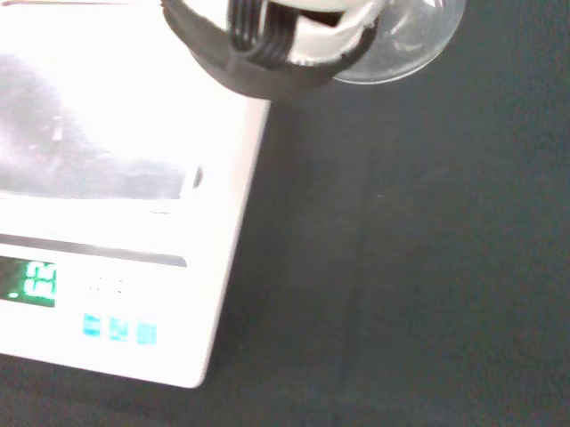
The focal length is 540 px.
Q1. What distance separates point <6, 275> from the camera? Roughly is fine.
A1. 31 centimeters

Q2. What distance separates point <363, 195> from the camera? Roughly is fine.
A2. 36 centimeters

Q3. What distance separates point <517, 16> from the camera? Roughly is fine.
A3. 41 centimeters

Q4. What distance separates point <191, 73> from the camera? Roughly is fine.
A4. 31 centimeters

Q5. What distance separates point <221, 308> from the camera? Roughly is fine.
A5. 33 centimeters

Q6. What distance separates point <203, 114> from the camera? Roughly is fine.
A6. 31 centimeters

